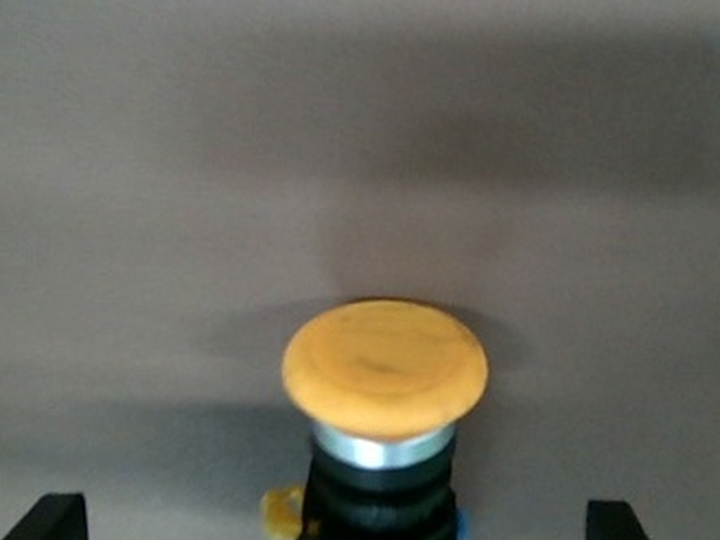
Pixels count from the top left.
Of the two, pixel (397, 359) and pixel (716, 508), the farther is pixel (716, 508).
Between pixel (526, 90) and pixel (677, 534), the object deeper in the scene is pixel (677, 534).
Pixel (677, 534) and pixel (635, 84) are 11 centimeters apart.
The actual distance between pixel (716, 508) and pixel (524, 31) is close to 12 centimeters.
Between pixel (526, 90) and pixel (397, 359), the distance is 6 centimeters.
